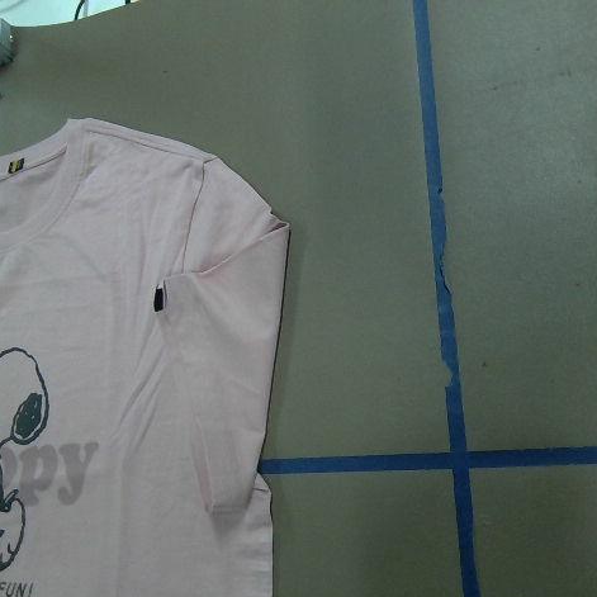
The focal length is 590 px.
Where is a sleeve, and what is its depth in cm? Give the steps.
Location: (219, 316)
Opposite edges: (198, 478), (238, 176)
Span in pixels = sqrt((238 - 198)^2 + (478 - 176)^2) = 305 px
True span: about 22.3 cm
Distance from the camera = focal length * true span / span in pixels = 590 * 22.3 / 305 = 43.1 cm
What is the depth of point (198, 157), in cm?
46.4
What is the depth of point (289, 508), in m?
0.388
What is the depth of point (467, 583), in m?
0.346
